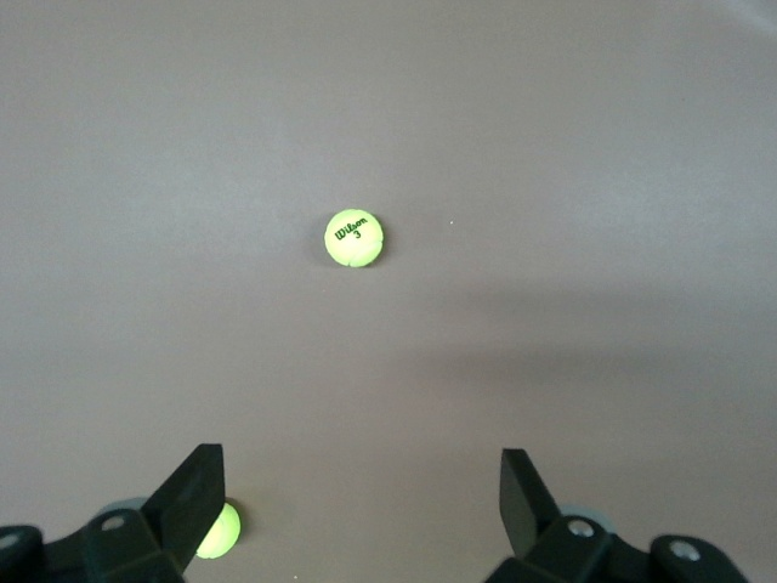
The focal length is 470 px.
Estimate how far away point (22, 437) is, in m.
0.628
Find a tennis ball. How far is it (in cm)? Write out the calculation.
Position in the image: (355, 233)
Edges: (324, 238), (383, 238)
Size in the image = 383 - 324 = 59 px
True size ~ 6.8 cm
Depth = focal length * true size / size in the image = 470 * 6.8 / 59 = 54.2 cm
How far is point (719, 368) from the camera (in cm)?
62.1
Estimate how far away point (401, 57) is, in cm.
57.4
